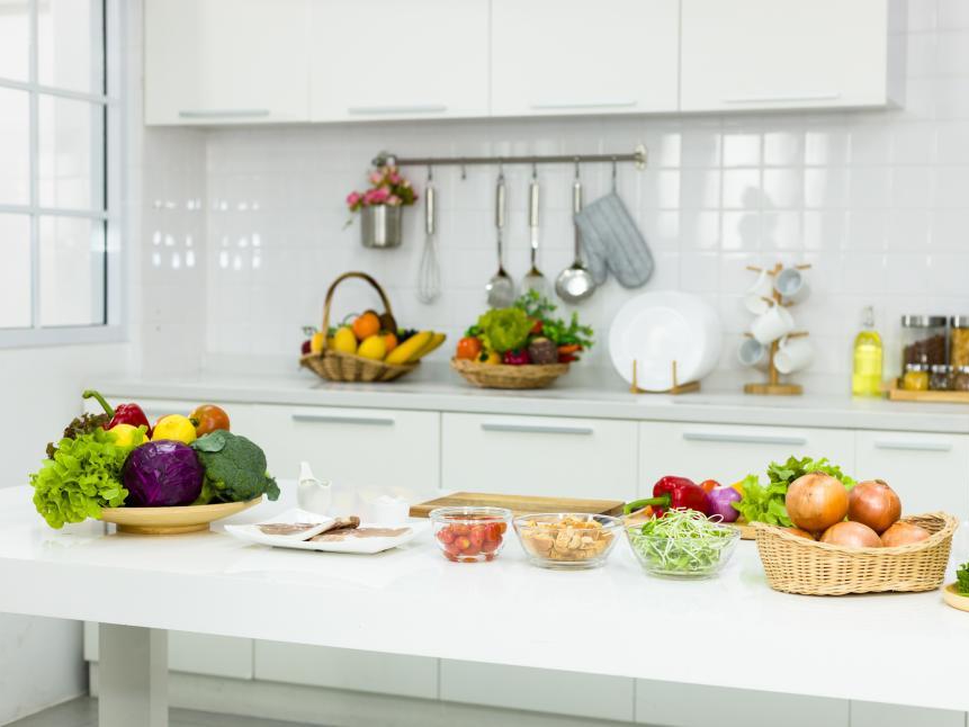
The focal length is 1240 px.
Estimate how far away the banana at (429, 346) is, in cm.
419.5
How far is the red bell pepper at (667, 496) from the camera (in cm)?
194.6
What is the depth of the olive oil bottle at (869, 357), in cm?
388.3
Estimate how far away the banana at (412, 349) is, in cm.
412.9
